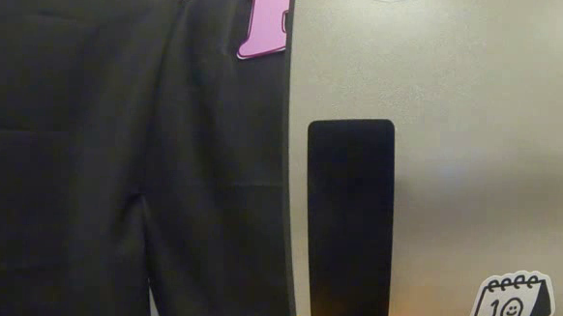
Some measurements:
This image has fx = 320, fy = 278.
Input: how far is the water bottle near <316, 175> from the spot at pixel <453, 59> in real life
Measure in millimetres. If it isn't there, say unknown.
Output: unknown
Input: depth check: the spot at pixel <94, 143> vs the black vertical handle, which is farther
If it isn't there, say unknown.
Output: the spot at pixel <94, 143>
Input: Check whether the distance from the camera to the spot at pixel <516, 236> is below 300 millimeters.
Output: yes
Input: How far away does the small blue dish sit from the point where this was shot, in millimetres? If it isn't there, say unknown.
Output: unknown
